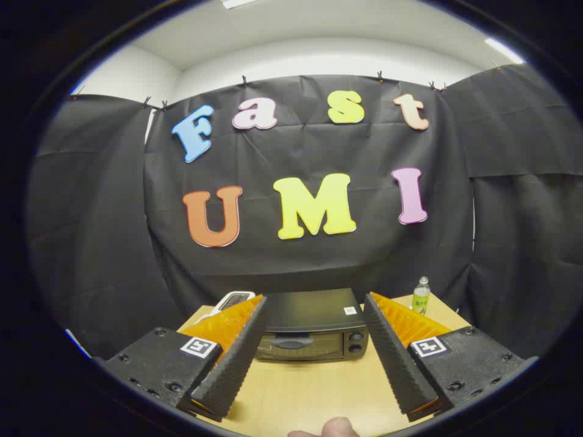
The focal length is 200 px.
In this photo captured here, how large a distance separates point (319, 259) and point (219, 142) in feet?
2.69

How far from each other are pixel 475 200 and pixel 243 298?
128.6 centimetres

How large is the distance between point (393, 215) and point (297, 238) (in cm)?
45.4

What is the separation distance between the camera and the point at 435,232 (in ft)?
2.58

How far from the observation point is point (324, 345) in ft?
1.26

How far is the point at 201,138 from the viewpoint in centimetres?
89.3

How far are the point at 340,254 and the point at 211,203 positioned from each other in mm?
663

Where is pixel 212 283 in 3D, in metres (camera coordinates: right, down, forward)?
(-0.406, 0.366, 0.870)

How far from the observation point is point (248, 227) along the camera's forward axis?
868mm

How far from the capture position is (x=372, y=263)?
817 mm

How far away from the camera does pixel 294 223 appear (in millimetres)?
856

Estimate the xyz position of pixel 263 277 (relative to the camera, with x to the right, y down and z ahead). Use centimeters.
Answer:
(-13.5, 30.4, 85.2)

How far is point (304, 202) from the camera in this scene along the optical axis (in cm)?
85.5

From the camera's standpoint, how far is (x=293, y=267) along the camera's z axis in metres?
0.84

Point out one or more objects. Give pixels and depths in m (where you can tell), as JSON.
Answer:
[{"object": "black toaster oven", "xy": [312, 326], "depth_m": 0.420}, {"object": "handle", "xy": [291, 343], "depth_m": 0.384}, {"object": "small green-labelled bottle", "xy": [421, 295], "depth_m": 0.507}, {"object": "wooden table", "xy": [312, 388]}]
